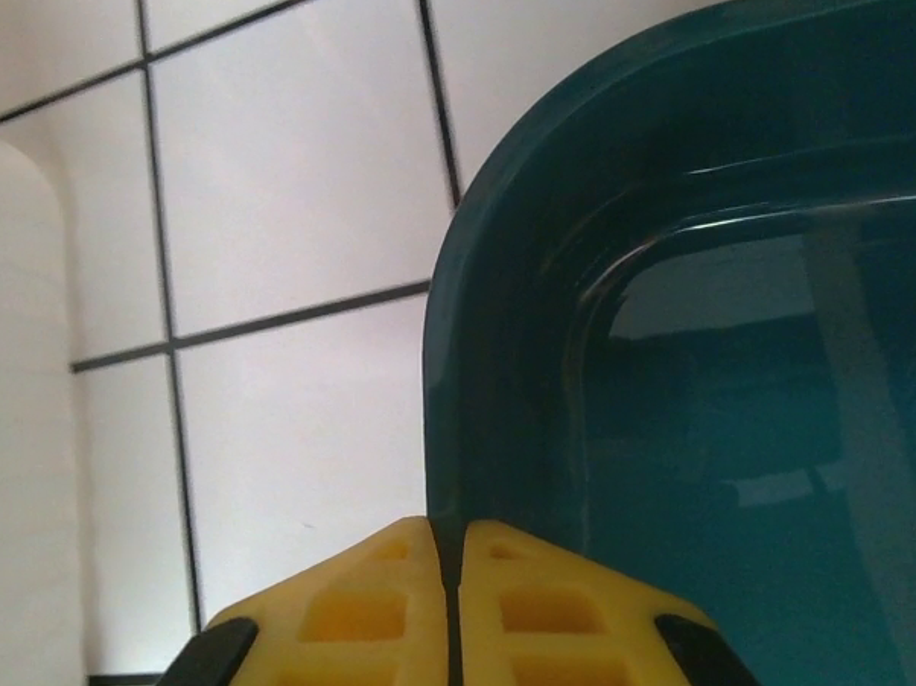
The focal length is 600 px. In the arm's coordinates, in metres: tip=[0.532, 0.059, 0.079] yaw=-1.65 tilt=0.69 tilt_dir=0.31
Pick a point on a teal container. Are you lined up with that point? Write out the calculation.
Teal container: at (676, 326)
Going straight down, the gripper lands at: (522, 508)
Offset right in the image ≈ 0.039 m
Offset up in the image ≈ 0.042 m
Image right, in the arm's axes = (cos(yaw), sin(yaw)) = (cos(-1.65), sin(-1.65)) = (-0.079, -0.997)
Image up, in the arm's axes = (-sin(yaw), cos(yaw)) = (0.997, -0.079)
Move = offset right · image right + offset up · image up = 0.039 · (-0.079, -0.997) + 0.042 · (0.997, -0.079) = (0.039, -0.042) m
Target = tip + move = (0.532, 0.059) + (0.039, -0.042) = (0.571, 0.017) m
Length of the move = √(0.039² + (-0.042)²) = 0.057 m
Lined up (within 0.02 m)? 0.057 ≥ 0.02, so no
